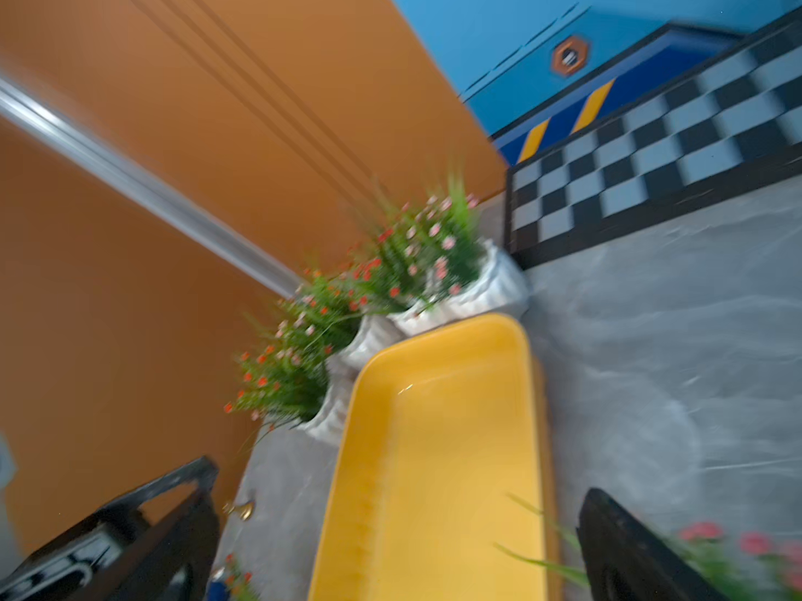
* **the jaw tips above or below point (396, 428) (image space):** below
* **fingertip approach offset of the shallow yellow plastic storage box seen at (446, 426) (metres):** 0.27
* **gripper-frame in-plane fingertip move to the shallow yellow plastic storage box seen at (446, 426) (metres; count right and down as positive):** +0.06, +0.24
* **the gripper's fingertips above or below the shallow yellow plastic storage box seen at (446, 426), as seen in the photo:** below
